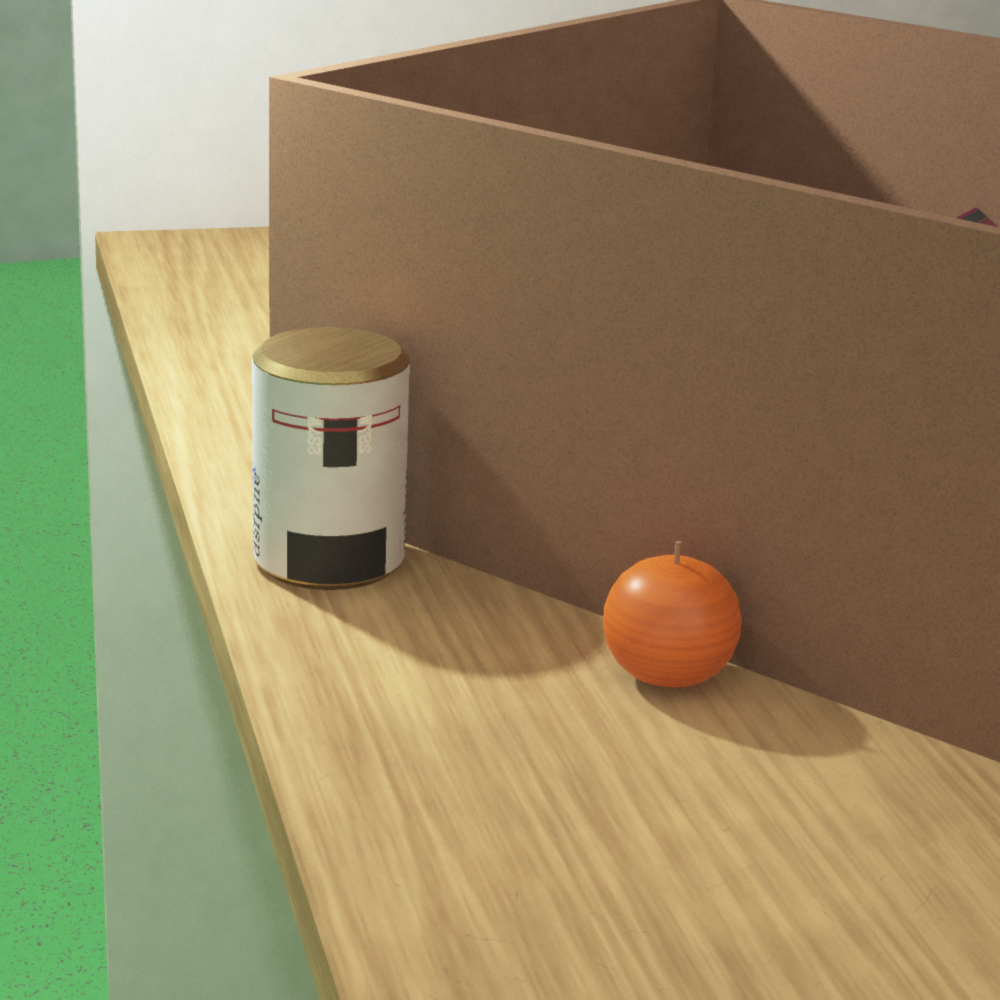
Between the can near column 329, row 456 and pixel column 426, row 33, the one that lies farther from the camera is pixel column 426, row 33.
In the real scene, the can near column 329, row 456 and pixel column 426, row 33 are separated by 67.8 cm, point to point.
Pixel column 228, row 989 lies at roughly 184.8 cm from the camera.
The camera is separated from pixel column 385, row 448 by 98.4 cm.
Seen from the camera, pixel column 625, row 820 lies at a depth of 82.0 cm.
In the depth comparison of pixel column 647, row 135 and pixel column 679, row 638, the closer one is pixel column 679, row 638.
